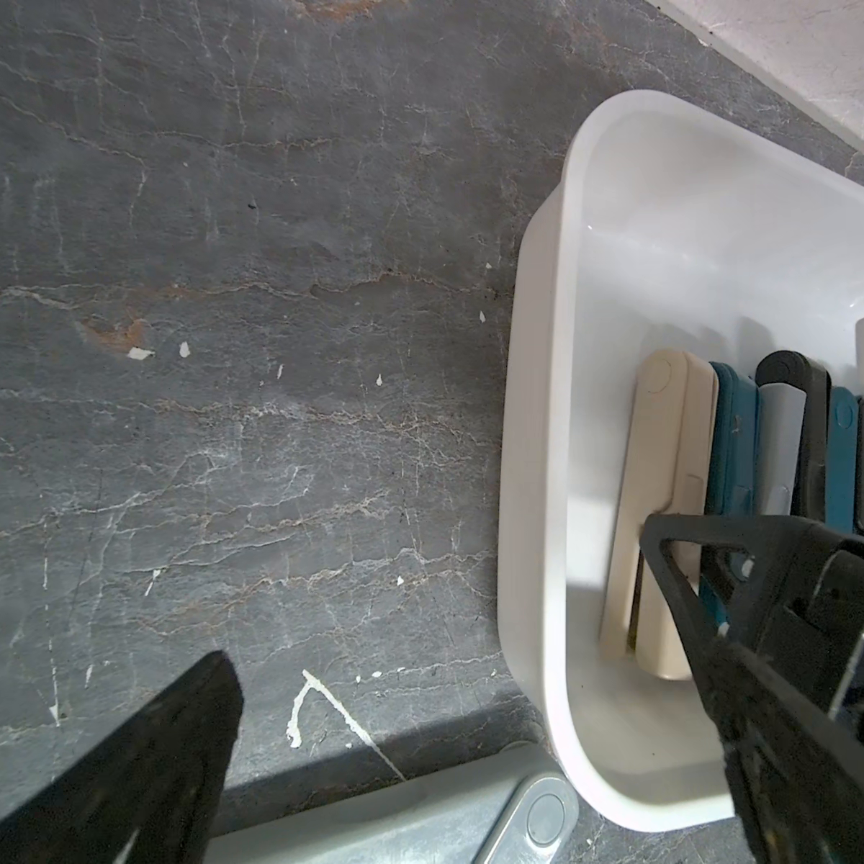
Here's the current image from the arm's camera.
**Question:** Find the gripper displacement, left-right and up-down in the camera view, that aligns it with the white storage box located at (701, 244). A rough figure will do.
**Answer:** right 0.13 m, up 0.04 m

**Question:** Along the approach axis only, how far from the fingertips to the white storage box? A rough figure will do.
**Answer:** 0.22 m

